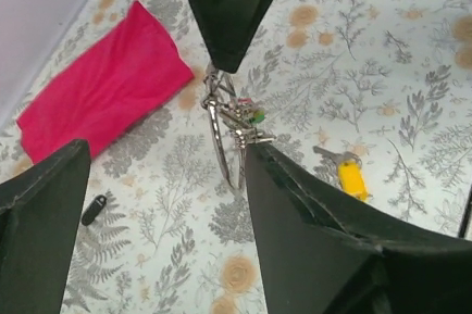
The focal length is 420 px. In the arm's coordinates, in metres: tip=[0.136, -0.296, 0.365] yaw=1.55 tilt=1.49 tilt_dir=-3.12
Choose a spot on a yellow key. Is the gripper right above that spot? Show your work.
Yellow key: at (350, 177)
Where the gripper would land: (319, 302)
Offset right in the picture: about 0.058 m
Offset up in the picture: about 0.118 m
Picture right, in the arm's axes = (cos(yaw), sin(yaw)) = (cos(1.55), sin(1.55)) = (0.021, 1.000)
Picture up, in the arm's axes = (-sin(yaw), cos(yaw)) = (-1.000, 0.021)
Move = offset right * picture right + offset up * picture up = 0.058 * (0.021, 1.000) + 0.118 * (-1.000, 0.021) = (-0.117, 0.060) m
New position = tip + move = (0.136, -0.296) + (-0.117, 0.060) = (0.019, -0.236) m
Length of the move = sqrt((-0.117)^2 + 0.060^2) = 0.131 m
Lined up (within 0.02 m)? 0.131 >= 0.02, so no
